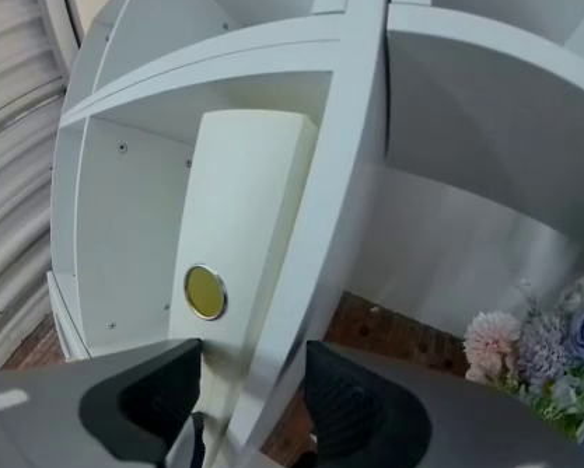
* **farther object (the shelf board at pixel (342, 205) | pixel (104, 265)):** pixel (104, 265)
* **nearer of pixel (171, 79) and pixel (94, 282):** pixel (171, 79)
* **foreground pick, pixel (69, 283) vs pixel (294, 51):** pixel (294, 51)
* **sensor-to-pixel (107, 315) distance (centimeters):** 26.5
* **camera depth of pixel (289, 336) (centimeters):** 8.2
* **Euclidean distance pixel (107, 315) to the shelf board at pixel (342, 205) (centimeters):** 41.2
